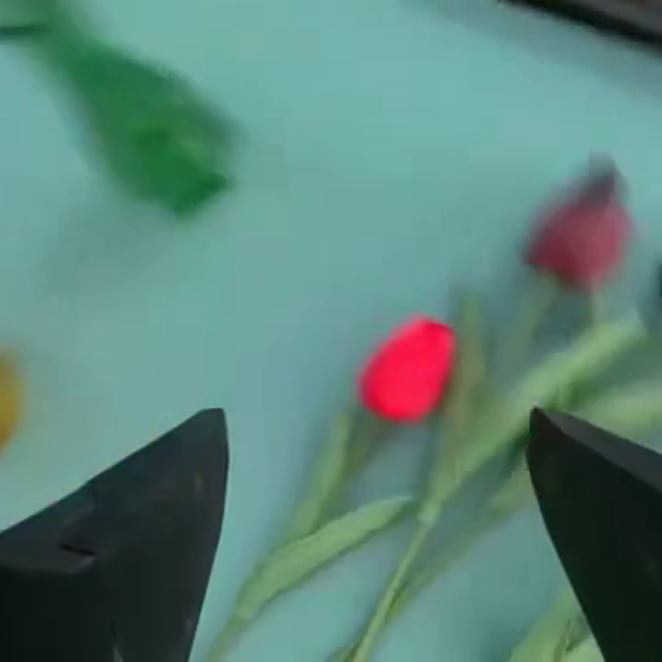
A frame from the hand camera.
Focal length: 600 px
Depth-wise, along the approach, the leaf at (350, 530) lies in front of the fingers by 11.6 cm.
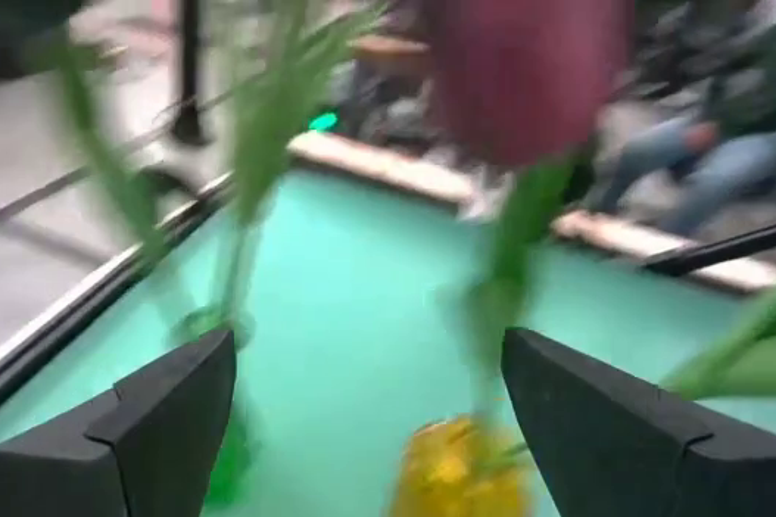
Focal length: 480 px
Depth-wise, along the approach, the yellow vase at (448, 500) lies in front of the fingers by 9.5 cm.
